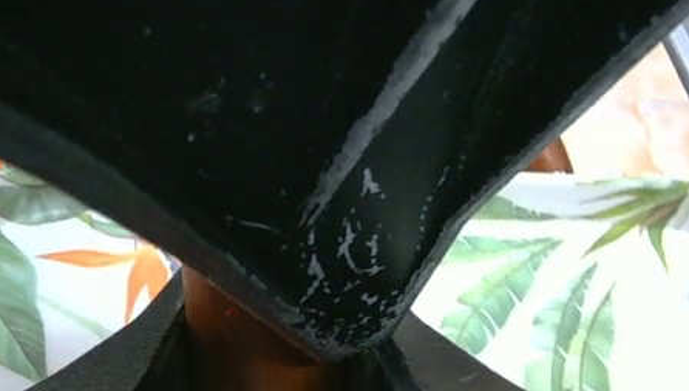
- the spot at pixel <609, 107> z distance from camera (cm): 31
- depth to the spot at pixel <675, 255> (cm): 27
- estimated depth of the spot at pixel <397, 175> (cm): 7
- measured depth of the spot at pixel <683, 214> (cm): 28
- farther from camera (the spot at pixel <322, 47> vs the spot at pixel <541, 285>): spot at pixel <541, 285>
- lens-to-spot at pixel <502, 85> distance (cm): 7
